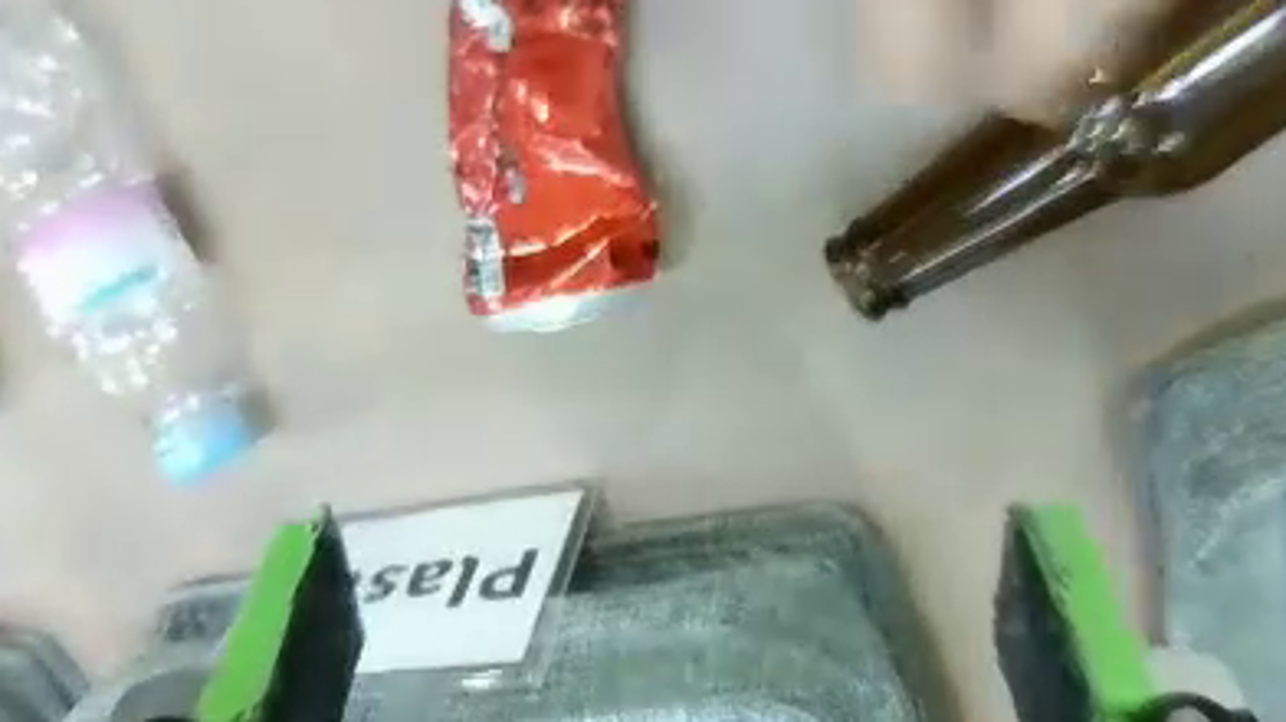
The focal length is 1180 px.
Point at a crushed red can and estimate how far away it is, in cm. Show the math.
Location: (562, 218)
Endpoints: (452, 97), (619, 82)
Apparent size = √((619 - 452)² + (97 - 82)²) = 168 px
True size ≈ 4.6 cm
Depth = focal length · true size / apparent size = 1180 · 4.6 / 168 = 32.3 cm
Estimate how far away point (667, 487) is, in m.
0.362
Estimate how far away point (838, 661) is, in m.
0.280
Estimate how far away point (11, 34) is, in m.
0.386
